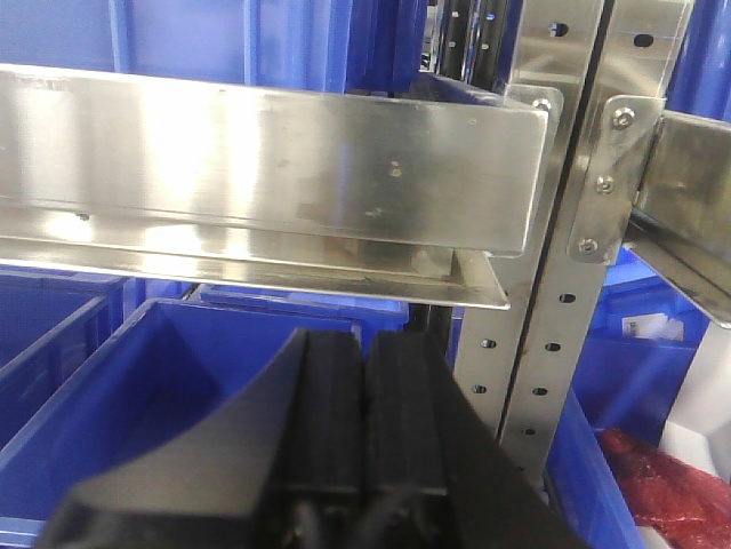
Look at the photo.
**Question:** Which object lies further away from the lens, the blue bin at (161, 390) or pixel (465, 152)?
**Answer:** The blue bin at (161, 390).

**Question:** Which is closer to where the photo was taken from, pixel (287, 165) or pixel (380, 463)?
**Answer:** Pixel (380, 463).

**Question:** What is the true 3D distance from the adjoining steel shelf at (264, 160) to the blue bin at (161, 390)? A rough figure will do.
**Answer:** 84 cm.

